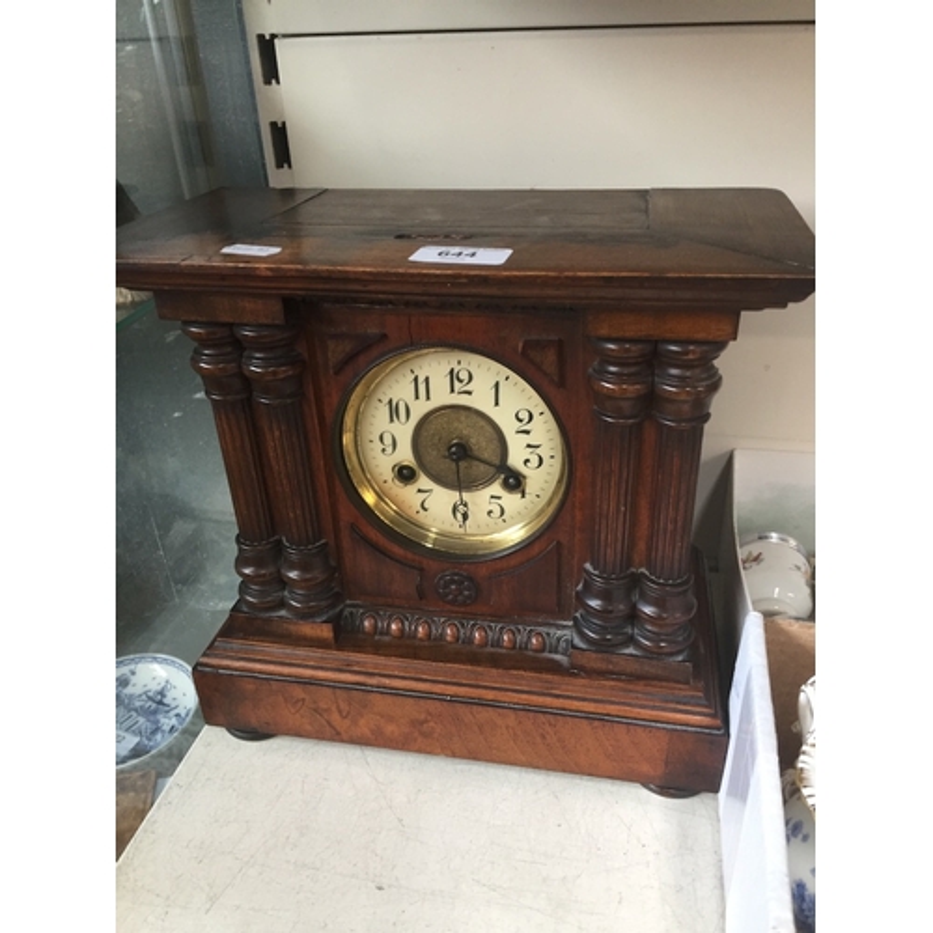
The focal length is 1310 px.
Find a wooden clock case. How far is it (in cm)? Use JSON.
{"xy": [538, 603], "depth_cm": 76.2}
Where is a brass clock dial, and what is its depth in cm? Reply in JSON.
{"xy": [454, 452], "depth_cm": 72.5}
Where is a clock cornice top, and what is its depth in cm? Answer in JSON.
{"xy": [519, 222], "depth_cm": 73.0}
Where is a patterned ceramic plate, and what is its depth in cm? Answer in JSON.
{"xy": [150, 704], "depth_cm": 90.1}
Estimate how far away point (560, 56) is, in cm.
82.8
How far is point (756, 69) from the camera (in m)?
0.80
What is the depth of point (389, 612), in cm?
78.4
